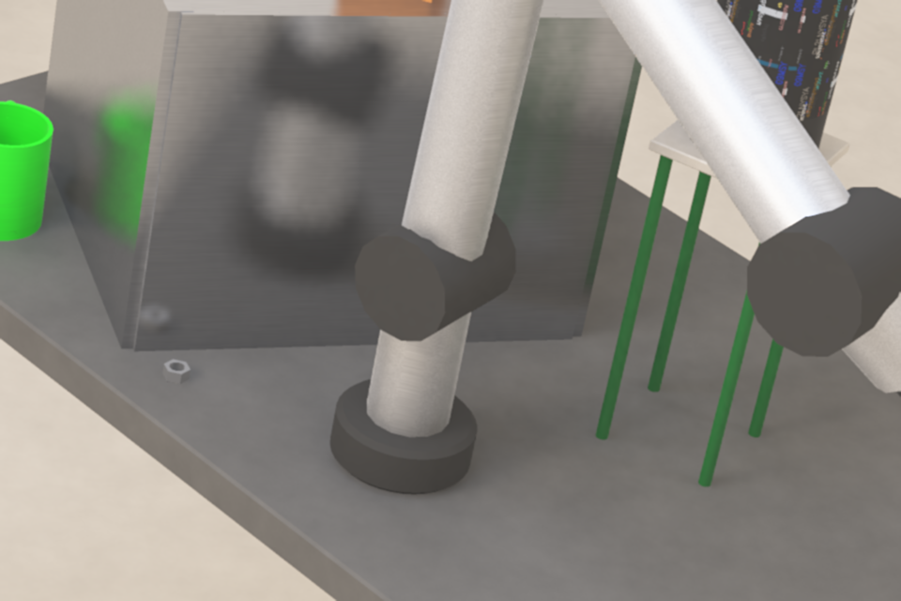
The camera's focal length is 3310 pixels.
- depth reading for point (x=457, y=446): 7 ft
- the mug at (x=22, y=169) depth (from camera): 8 ft
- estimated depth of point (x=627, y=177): 14 ft
